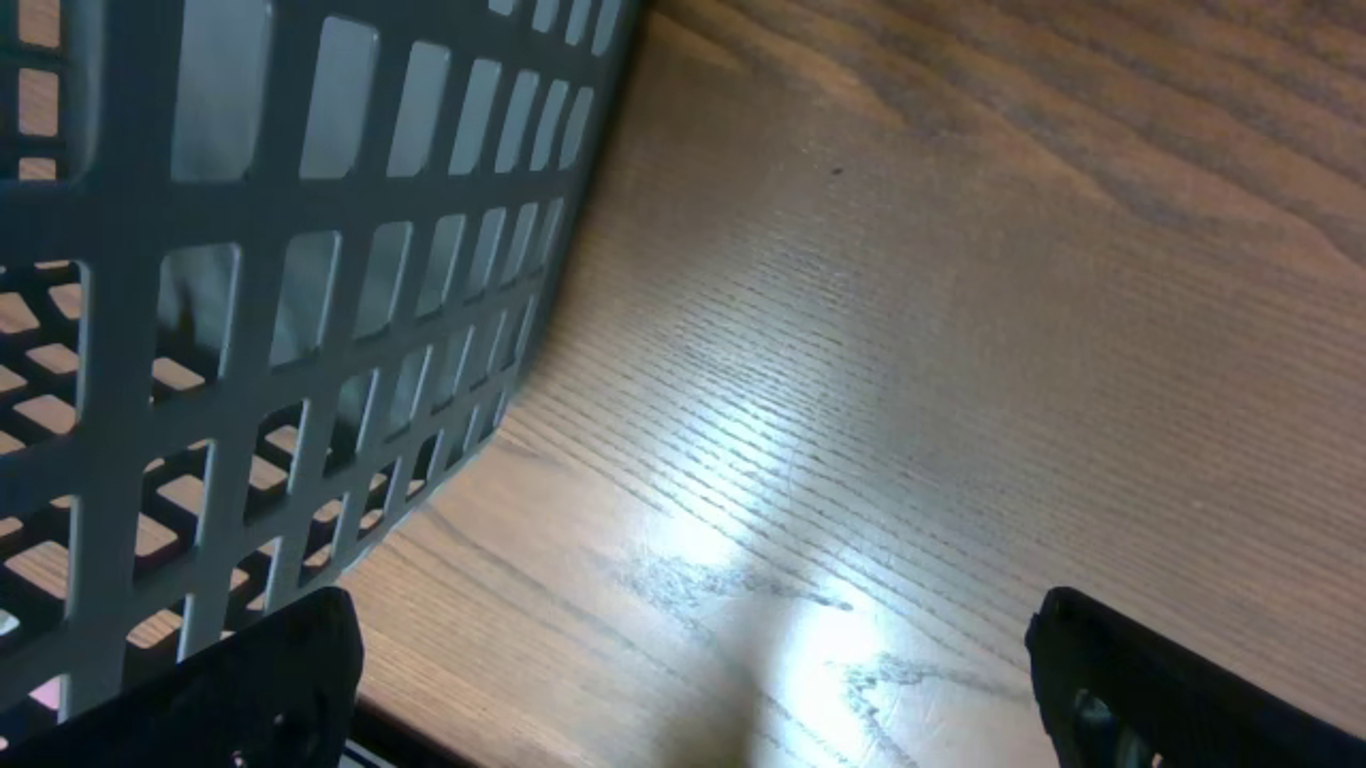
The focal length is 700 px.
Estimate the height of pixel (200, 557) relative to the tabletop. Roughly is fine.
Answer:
~183 millimetres
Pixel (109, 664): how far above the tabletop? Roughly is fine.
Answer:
~199 millimetres
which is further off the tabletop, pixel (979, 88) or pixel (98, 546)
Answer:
pixel (98, 546)
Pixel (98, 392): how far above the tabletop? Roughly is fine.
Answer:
~205 millimetres
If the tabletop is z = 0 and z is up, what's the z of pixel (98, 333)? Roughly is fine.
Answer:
~205 millimetres
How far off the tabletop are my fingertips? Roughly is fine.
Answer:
~188 millimetres
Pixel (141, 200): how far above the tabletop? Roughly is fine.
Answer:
~201 millimetres
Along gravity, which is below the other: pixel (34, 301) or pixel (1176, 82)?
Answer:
pixel (1176, 82)
